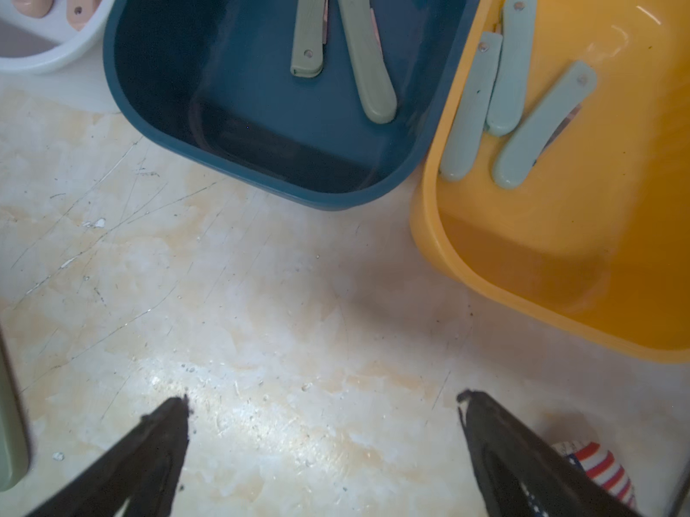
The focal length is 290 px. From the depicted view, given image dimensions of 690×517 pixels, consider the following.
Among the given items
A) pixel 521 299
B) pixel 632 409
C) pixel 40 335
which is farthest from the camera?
pixel 632 409

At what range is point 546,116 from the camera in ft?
0.67

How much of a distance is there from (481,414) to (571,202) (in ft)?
0.62

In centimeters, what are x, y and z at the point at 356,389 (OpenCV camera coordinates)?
(0.7, 8.1, 19.4)

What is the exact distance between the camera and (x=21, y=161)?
0.18m

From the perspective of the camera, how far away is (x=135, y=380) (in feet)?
0.59

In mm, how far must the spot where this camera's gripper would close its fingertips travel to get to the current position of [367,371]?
105

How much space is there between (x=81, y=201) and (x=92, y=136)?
0.04 metres

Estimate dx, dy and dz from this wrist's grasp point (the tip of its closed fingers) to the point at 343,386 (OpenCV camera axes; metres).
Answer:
(0.006, 0.030, 0.098)

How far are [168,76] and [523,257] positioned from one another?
25.5cm

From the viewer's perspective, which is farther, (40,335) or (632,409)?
(632,409)

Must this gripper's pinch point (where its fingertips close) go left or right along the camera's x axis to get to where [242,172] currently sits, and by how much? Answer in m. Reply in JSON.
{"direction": "left", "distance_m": 0.040}

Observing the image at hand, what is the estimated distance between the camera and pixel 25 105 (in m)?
0.19

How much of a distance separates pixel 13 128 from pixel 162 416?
0.798 feet

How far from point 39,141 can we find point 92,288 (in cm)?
10.5

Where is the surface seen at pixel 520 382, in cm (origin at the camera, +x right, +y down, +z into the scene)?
(11.6, 7.7, 20.5)

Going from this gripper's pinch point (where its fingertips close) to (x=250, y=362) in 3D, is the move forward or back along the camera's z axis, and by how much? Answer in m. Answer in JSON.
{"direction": "forward", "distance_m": 0.093}

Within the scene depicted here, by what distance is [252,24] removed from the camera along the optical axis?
200 millimetres

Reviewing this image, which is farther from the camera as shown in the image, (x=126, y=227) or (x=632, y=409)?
(x=632, y=409)

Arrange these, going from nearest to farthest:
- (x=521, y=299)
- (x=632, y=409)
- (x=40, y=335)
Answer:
(x=521, y=299) → (x=40, y=335) → (x=632, y=409)

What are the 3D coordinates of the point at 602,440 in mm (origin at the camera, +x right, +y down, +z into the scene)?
(169, 113, 208)

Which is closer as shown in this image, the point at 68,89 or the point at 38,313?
the point at 68,89

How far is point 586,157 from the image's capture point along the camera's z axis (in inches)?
8.55

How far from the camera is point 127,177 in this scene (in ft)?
0.62

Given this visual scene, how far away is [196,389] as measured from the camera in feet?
0.60

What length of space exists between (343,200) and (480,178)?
122 millimetres

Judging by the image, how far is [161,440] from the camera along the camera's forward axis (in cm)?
8.0
